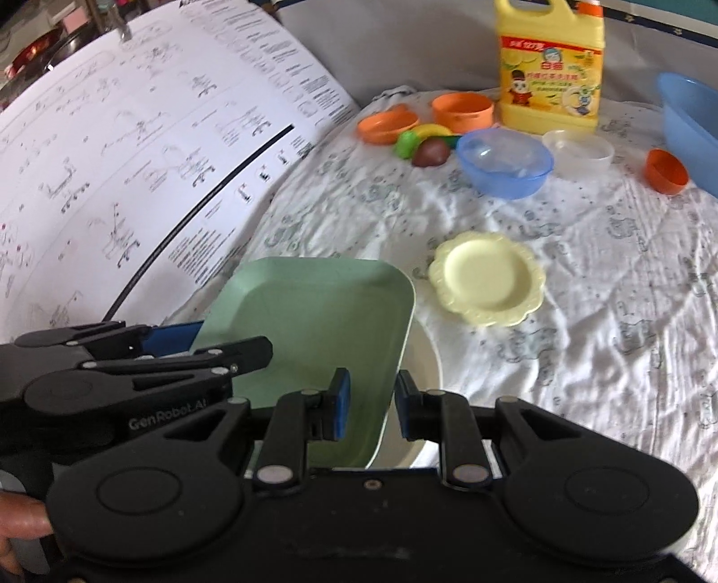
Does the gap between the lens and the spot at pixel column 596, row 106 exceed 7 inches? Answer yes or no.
yes

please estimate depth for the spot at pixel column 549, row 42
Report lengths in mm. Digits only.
284

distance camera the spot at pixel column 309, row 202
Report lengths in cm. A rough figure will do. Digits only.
41

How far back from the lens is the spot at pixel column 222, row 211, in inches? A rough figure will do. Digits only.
17

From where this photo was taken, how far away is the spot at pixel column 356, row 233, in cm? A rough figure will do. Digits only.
35

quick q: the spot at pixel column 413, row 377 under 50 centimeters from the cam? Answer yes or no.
yes

